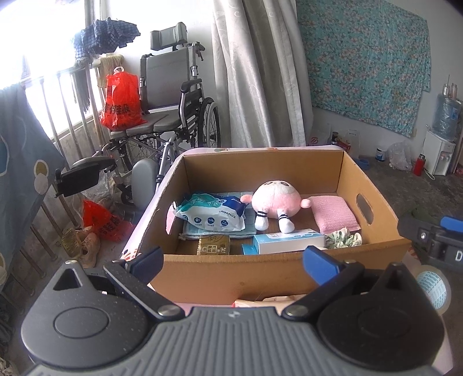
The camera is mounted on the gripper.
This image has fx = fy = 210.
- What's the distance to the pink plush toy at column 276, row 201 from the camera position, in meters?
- Roughly 0.408 m.
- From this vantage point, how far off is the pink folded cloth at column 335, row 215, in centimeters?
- Roughly 40.2 cm.
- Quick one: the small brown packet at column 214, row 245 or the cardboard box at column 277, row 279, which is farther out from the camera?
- The small brown packet.
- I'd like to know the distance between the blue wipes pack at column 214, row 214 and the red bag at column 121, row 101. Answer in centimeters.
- Roughly 99.3 cm.
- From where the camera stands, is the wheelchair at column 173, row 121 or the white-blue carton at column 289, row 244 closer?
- The white-blue carton.
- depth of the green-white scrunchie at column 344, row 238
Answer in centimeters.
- Roughly 34.6 cm.
